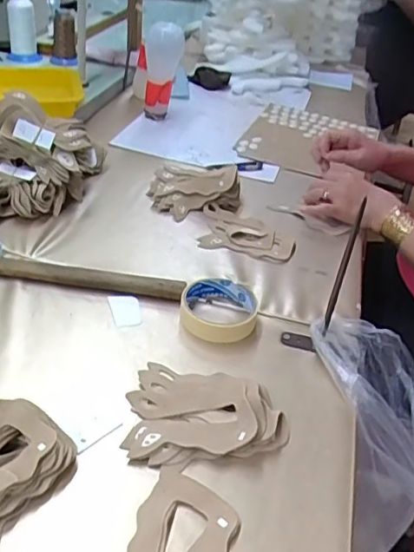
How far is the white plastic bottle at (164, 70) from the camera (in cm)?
106.9
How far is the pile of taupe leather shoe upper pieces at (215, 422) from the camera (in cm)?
50.1
